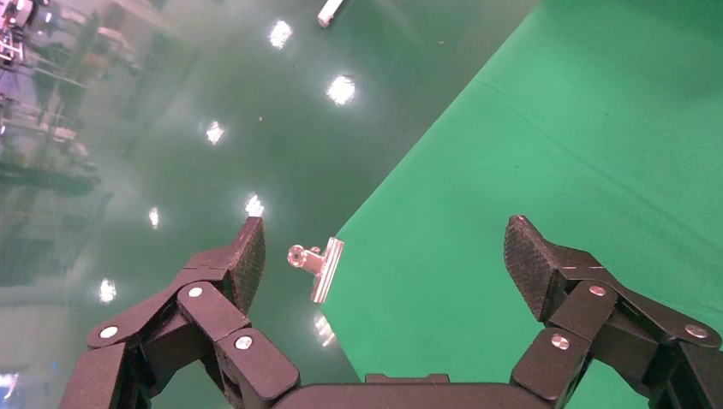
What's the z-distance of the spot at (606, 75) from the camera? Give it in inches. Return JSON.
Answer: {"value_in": 12.0}
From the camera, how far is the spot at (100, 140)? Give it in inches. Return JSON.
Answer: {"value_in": 42.1}
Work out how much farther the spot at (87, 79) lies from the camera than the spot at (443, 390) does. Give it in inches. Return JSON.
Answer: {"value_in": 40.8}
